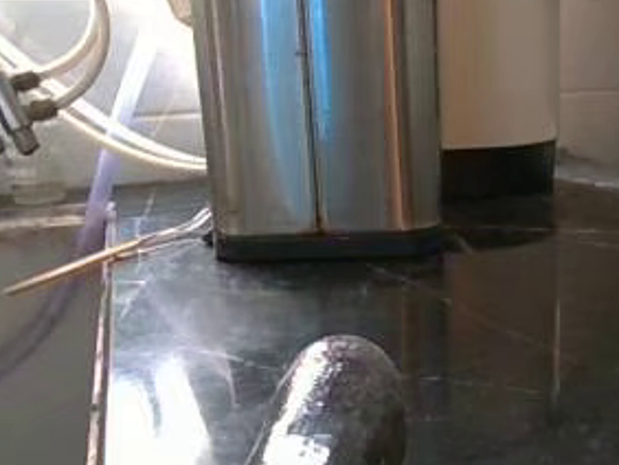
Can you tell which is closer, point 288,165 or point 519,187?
point 288,165

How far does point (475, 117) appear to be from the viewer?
520 millimetres

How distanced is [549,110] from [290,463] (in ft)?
1.654

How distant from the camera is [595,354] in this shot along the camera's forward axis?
0.275m

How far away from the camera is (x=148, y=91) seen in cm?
58.8

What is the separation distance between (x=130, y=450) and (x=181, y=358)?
0.218 feet

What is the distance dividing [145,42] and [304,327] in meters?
0.318

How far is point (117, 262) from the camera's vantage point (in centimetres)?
43.3

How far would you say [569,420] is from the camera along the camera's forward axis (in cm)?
23.1

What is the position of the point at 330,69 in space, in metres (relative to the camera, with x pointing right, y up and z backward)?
(0.010, 0.070, -0.397)

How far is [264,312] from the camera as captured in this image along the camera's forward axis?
34.5 cm

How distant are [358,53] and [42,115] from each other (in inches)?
6.55

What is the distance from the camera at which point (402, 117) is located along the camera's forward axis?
403 millimetres

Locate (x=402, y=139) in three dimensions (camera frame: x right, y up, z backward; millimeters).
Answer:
(43, 41, -405)

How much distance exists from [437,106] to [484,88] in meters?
0.113

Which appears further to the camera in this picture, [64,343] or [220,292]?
[64,343]

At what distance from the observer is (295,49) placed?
1.301 feet

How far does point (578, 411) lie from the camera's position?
0.235 meters

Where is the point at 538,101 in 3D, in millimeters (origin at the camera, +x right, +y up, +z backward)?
(140, 79, -533)

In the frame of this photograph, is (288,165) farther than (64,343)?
No

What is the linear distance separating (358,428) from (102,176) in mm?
506
